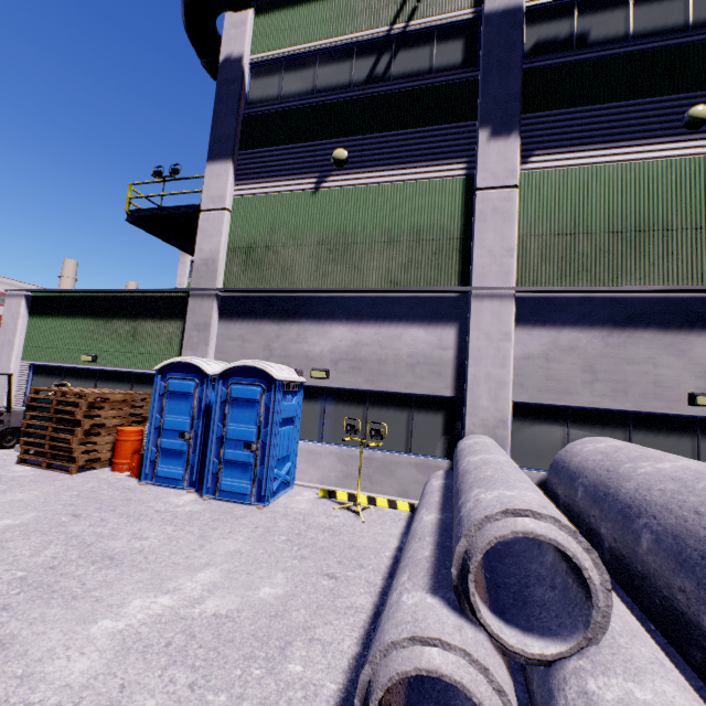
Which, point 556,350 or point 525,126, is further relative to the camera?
point 525,126

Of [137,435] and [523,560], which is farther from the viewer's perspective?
[137,435]

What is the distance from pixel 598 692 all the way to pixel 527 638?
1.68 ft

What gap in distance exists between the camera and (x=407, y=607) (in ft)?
9.01

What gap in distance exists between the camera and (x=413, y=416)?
866 cm

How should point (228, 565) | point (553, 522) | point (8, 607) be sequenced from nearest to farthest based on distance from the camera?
point (553, 522), point (8, 607), point (228, 565)

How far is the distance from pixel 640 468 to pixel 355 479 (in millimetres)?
5762

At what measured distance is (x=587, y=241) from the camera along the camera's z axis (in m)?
7.96

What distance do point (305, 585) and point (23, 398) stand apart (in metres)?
13.4

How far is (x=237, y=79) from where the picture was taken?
1102 centimetres

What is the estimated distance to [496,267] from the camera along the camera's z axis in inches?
324

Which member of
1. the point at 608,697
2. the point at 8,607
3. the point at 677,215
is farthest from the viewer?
the point at 677,215

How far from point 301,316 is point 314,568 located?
248 inches

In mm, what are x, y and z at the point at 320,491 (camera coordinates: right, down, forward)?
(-763, 3245, 8273)

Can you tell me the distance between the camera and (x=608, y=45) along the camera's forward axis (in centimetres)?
833

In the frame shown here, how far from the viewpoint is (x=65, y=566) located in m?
4.53

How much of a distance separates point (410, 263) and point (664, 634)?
303 inches

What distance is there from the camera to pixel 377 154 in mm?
9641

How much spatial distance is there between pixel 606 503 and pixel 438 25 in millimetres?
12056

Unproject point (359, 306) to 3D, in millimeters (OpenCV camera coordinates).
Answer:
(159, -1232, 9273)

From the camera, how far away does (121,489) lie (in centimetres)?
765

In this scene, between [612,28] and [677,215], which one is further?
[612,28]

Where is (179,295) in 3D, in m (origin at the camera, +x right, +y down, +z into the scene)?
(-5.39, -1.80, 10.95)
